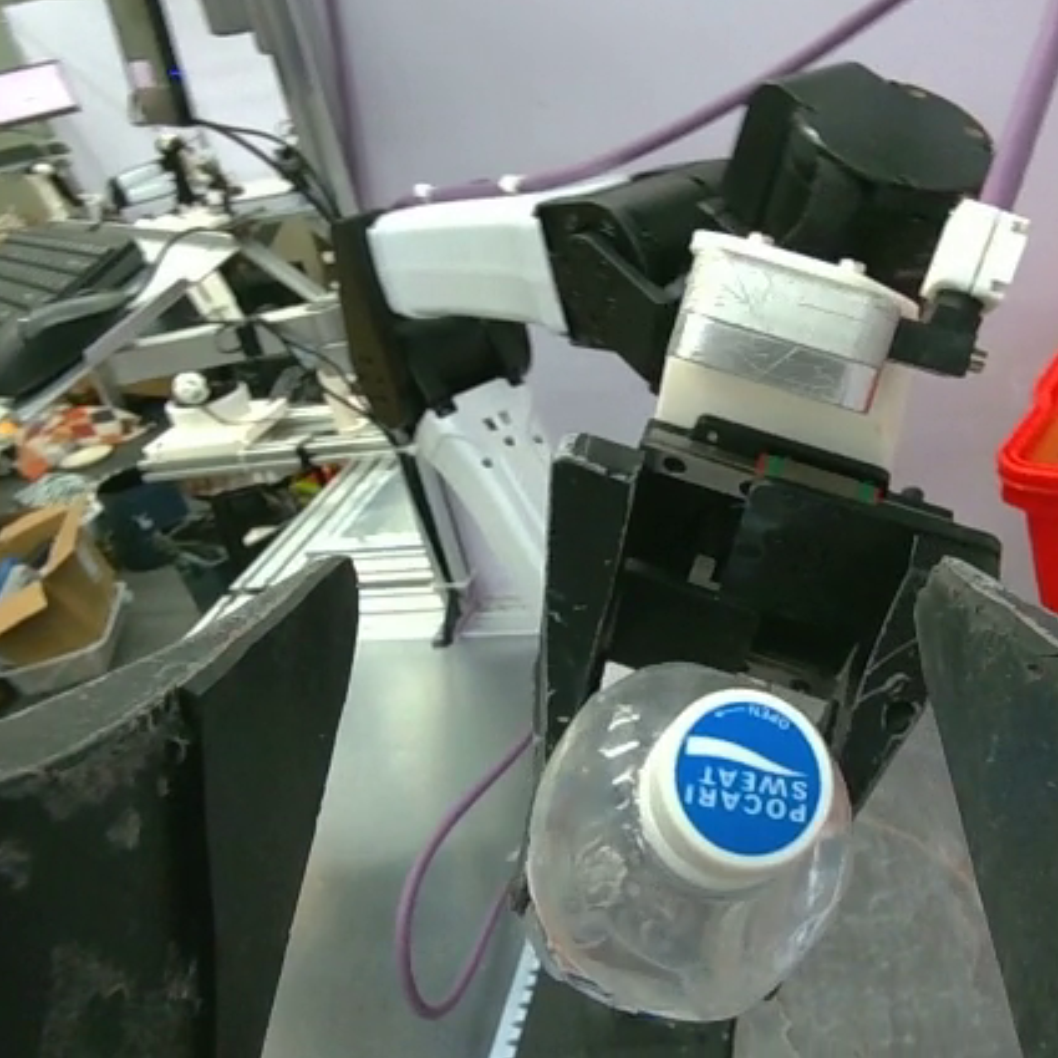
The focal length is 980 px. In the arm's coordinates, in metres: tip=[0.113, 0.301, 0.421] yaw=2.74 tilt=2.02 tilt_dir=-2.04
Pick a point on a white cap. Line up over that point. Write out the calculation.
White cap: at (735, 785)
Going straight down, the gripper lands at: (670, 753)
Offset right in the image: about 0.010 m
Offset up in the image: about -0.008 m
Image right, in the arm's axes = (cos(yaw), sin(yaw)) = (cos(2.74), sin(2.74)) = (-0.920, 0.391)
Image up, in the arm's axes = (-sin(yaw), cos(yaw)) = (-0.391, -0.920)
Move = offset right * image right + offset up * image up = 0.010 * (-0.920, 0.391) + (-0.008) * (-0.391, -0.920) = (-0.006, 0.011) m
Target = tip + move = (0.113, 0.301) + (-0.006, 0.011) = (0.107, 0.312) m
Distance to move = sqrt((-0.006)^2 + 0.011^2) = 0.013 m
Lined up to begin with (within 0.02 m)? 0.013 < 0.02, so yes
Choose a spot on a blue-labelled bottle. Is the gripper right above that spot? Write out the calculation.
Blue-labelled bottle: at (690, 805)
Going straight down, the gripper lands at: (670, 753)
Offset right in the image: about 0.002 m
Offset up in the image: about -0.010 m
Image right, in the arm's axes = (cos(yaw), sin(yaw)) = (cos(2.74), sin(2.74)) = (-0.920, 0.391)
Image up, in the arm's axes = (-sin(yaw), cos(yaw)) = (-0.391, -0.920)
Move = offset right * image right + offset up * image up = 0.002 * (-0.920, 0.391) + (-0.010) * (-0.391, -0.920) = (0.002, 0.010) m
Target = tip + move = (0.113, 0.301) + (0.002, 0.010) = (0.115, 0.311) m
Distance to move = sqrt(0.002^2 + 0.010^2) = 0.010 m
Lined up (within 0.02 m)? 0.010 < 0.02, so yes
